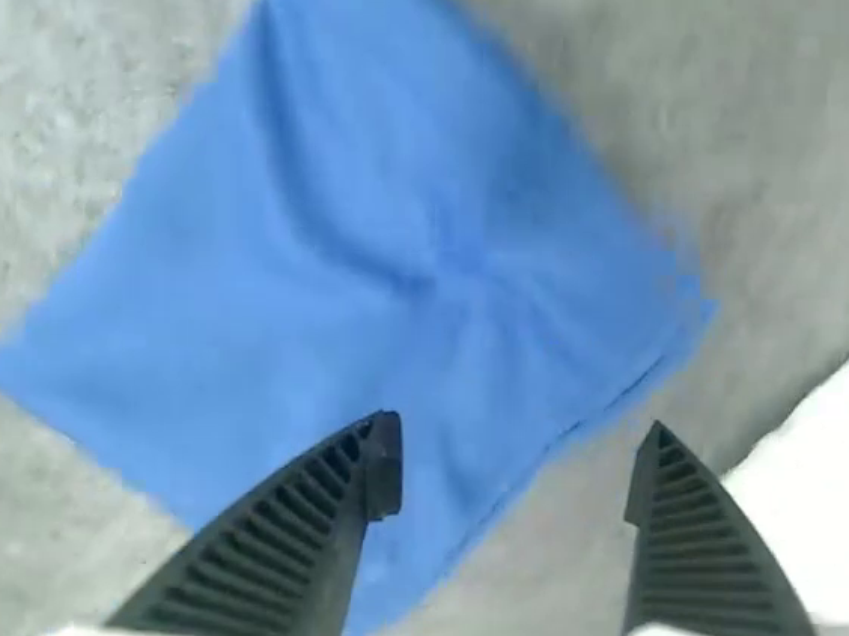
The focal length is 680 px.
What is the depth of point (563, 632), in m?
0.240
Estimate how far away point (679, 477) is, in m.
0.110
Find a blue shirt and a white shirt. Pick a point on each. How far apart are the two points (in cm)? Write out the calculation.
Blue shirt: pixel (392, 263), depth ≈ 20.8 cm
White shirt: pixel (842, 460), depth ≈ 20.0 cm
Difference across the image ≈ 14.5 cm
Depth difference = 20.8 - 20.0 = 0.8 cm
Straight-line distance = √(difference across the image² + depth difference²) = √(14.5² + 0.8²) = 14.5 cm
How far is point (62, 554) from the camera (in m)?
0.238
